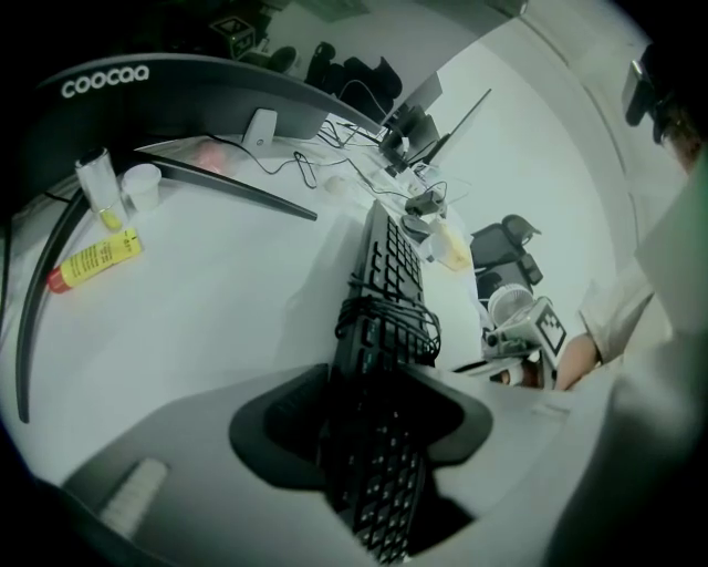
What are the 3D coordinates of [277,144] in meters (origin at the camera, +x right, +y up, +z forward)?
(-0.129, 0.224, 0.207)

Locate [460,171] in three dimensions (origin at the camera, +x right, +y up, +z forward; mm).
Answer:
(792, 861, 1011)

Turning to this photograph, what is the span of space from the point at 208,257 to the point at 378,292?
0.13m

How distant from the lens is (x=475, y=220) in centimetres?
116.7

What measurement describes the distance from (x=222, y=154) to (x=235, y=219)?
9.6 centimetres

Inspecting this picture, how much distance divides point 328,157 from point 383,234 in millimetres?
262

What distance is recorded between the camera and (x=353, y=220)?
0.769ft

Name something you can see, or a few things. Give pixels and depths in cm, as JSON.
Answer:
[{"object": "keyboard", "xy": [381, 364], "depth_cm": 10.0}]

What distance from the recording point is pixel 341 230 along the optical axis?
0.21 meters

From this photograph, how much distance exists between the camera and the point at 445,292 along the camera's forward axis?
0.31 metres

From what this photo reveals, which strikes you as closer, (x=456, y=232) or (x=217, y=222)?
(x=217, y=222)

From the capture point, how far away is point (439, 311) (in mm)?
266

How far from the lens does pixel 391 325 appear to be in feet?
0.37

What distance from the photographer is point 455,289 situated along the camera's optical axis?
35.9 cm

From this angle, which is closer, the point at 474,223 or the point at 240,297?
the point at 240,297

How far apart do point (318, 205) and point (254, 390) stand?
0.21 metres

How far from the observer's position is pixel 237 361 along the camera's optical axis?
8.8 cm

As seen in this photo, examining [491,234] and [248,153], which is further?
[491,234]
